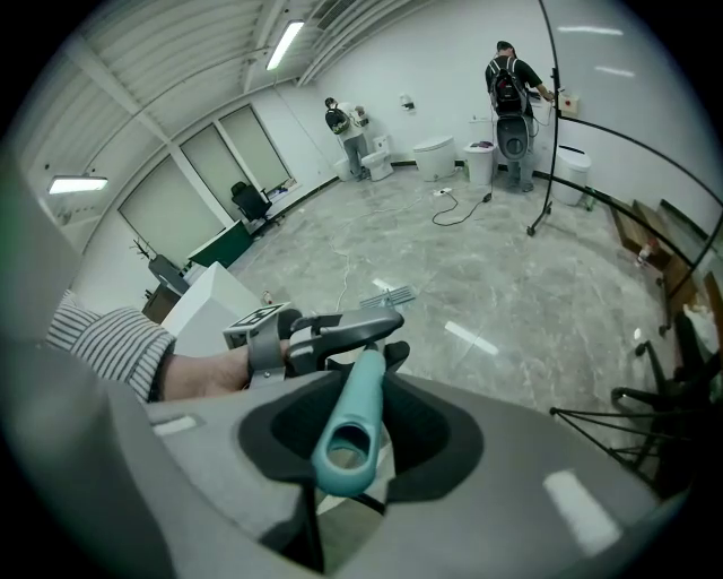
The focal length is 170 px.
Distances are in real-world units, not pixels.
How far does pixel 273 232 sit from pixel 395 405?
3.431 m

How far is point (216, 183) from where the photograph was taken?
2.529 meters

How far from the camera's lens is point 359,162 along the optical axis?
2848 mm

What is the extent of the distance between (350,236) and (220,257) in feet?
8.849

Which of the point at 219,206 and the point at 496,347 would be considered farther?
the point at 219,206

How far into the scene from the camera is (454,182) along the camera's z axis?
70.89 inches

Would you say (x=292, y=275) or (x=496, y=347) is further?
(x=292, y=275)

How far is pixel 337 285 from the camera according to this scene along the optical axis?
1290mm

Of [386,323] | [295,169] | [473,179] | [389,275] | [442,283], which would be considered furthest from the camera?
[295,169]

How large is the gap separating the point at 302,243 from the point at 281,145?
291.8 centimetres

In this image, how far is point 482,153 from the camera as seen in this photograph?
132.5 cm

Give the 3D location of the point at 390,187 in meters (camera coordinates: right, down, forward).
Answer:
(0.409, -1.510, 2.311)

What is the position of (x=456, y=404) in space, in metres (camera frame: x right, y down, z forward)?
(0.043, 0.053, 0.063)

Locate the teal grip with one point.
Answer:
(346, 442)

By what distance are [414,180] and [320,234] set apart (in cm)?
159.5

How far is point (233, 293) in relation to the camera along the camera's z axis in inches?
42.85

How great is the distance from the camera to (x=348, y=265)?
4.614 ft

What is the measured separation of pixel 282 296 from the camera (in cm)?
146.0
